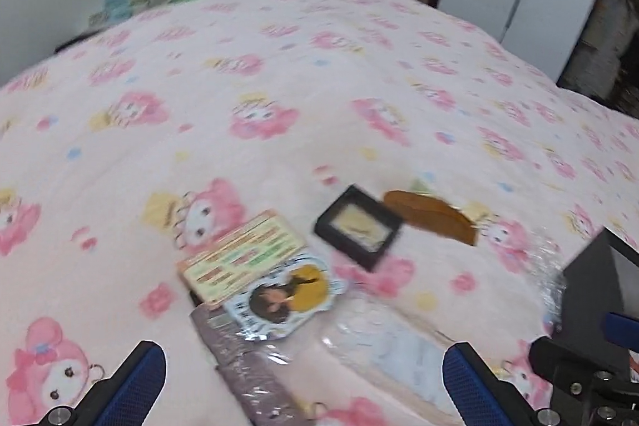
In the camera's view, should the gripper head left or right to get from the glittery grey packet at column 259, row 386 to the brown wooden comb?
Answer: right
Suppose the glittery grey packet at column 259, row 386 is centered in the frame; which way should the camera turn to center the brown wooden comb instead, right or left?
Answer: right
